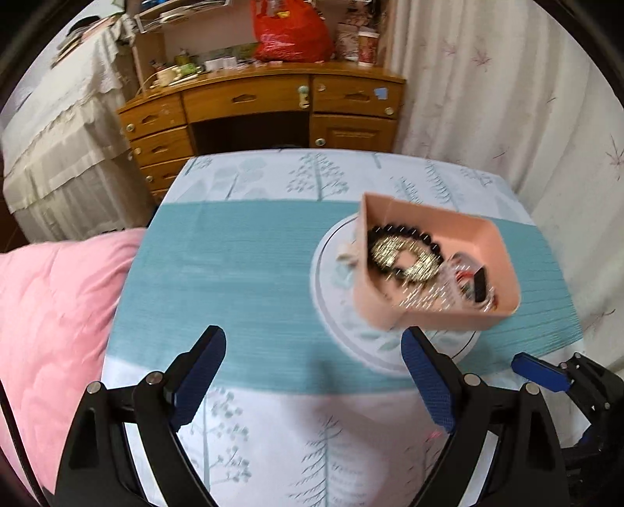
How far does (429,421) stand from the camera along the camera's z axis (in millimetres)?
155

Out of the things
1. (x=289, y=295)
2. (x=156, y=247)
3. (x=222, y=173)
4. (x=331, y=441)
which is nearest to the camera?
(x=331, y=441)

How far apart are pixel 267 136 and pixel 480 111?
94.0 cm

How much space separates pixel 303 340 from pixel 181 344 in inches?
4.60

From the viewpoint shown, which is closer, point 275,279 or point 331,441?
point 331,441

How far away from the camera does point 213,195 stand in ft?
1.03

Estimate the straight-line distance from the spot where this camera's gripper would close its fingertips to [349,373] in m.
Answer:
0.09

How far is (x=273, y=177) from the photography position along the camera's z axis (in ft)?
1.10

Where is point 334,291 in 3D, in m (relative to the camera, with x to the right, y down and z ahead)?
(0.023, 0.026, 0.229)

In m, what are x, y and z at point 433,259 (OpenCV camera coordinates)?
(0.129, -0.005, 0.228)

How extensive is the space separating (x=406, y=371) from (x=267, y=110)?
90.6cm

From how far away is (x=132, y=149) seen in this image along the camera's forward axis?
777 millimetres

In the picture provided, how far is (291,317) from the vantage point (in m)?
0.21

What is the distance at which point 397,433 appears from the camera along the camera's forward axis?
0.499 ft

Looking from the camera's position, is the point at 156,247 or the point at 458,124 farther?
the point at 458,124

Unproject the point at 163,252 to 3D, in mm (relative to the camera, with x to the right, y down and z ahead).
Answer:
(-182, -15, 256)

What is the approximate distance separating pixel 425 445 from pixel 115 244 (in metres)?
0.64

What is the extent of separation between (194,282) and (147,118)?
937 millimetres

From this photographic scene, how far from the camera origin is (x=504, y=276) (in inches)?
7.99

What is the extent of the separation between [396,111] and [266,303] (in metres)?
0.90

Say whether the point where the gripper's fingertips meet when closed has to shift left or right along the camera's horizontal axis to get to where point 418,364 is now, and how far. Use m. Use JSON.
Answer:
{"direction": "right", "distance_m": 0.047}

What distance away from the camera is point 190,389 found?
0.238 ft

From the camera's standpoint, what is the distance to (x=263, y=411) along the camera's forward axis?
0.17 m

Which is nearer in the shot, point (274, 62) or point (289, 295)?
point (289, 295)

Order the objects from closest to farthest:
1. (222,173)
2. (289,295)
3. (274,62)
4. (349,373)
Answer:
(349,373) → (289,295) → (222,173) → (274,62)

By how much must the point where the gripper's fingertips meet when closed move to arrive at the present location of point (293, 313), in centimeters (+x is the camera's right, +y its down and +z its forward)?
(-1.6, 1.0, 8.6)

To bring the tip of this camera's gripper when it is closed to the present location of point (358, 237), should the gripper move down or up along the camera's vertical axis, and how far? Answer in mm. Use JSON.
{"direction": "up", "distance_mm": 60}
